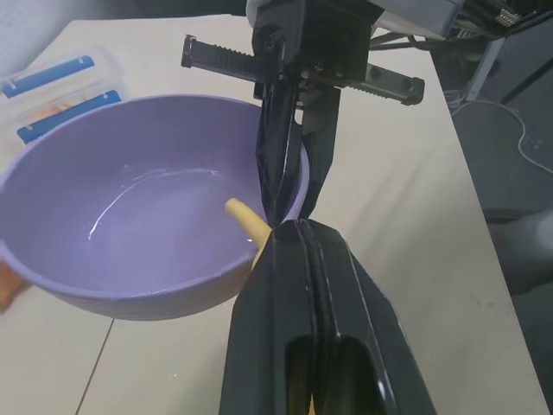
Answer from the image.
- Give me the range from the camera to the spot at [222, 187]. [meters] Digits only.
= 0.204
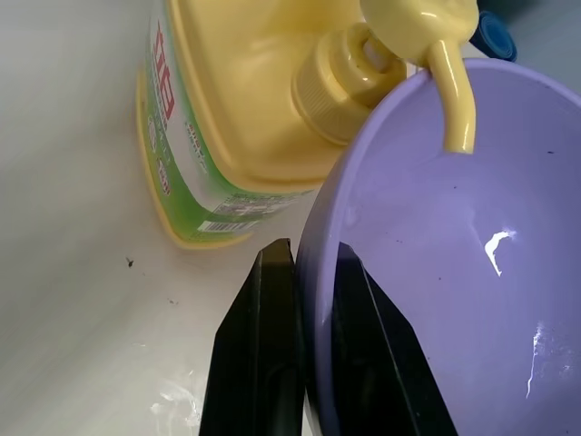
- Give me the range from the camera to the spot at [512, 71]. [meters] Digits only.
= 0.094
